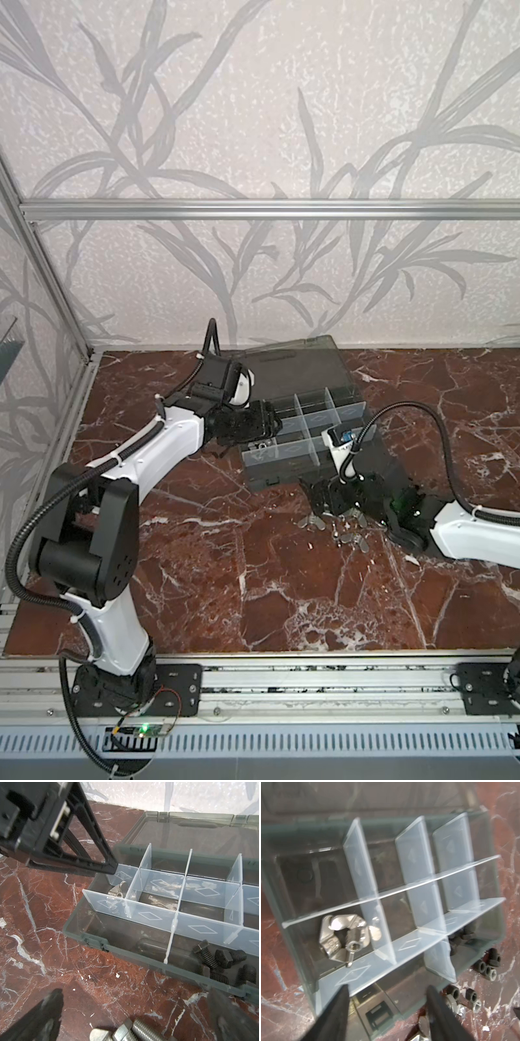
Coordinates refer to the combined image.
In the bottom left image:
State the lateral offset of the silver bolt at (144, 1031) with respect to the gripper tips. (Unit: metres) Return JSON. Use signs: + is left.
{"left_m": -0.014}
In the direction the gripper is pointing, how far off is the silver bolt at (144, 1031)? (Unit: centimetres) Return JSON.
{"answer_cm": 2.8}
